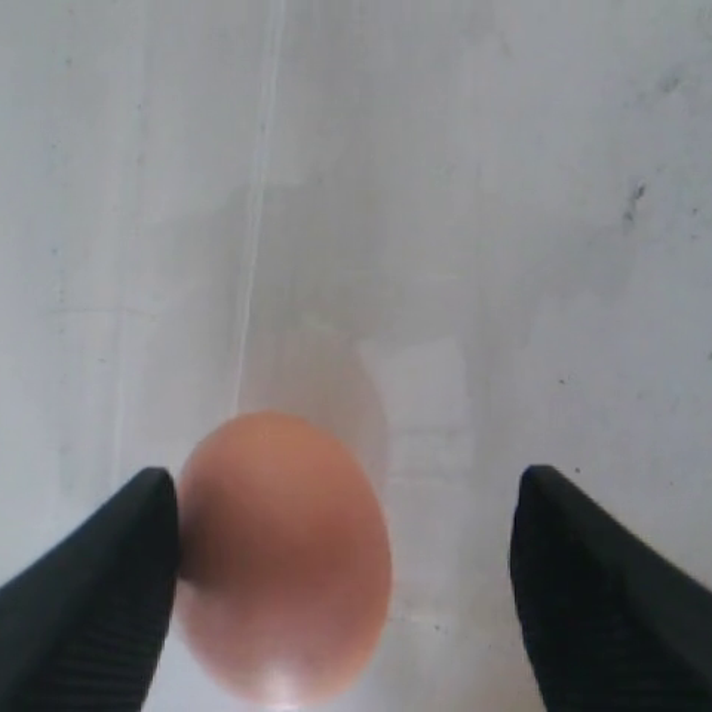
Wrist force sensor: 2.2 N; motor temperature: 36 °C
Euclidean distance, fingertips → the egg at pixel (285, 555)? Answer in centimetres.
The gap is 1.2 centimeters.
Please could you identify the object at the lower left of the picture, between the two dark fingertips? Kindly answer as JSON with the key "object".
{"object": "egg"}
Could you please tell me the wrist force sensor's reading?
2.2 N
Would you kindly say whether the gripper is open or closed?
Open
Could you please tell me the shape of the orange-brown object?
Oval, like an egg
